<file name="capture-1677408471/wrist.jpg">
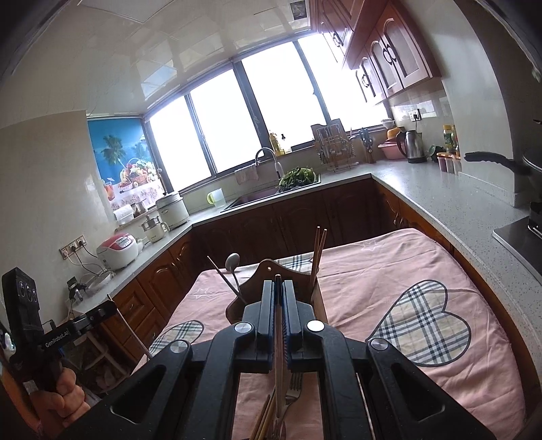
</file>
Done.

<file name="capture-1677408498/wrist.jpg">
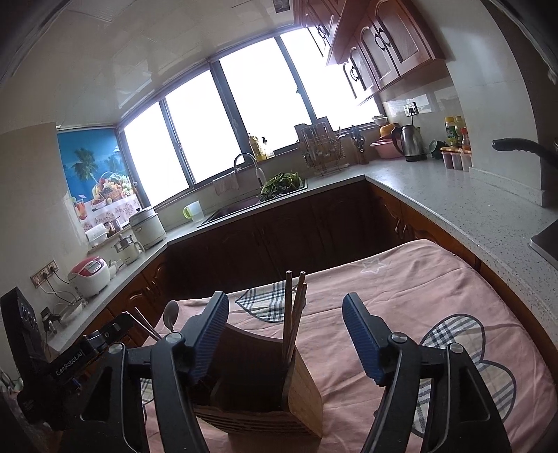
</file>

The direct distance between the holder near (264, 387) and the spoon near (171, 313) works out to 14 cm.
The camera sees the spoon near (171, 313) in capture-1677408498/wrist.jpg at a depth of 22 cm.
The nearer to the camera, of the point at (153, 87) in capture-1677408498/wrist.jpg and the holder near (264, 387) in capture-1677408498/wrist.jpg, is the holder near (264, 387) in capture-1677408498/wrist.jpg.
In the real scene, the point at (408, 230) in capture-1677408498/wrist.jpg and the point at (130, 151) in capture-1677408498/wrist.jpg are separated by 272 cm, point to point.
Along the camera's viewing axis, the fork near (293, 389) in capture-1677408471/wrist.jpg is 27 cm out.
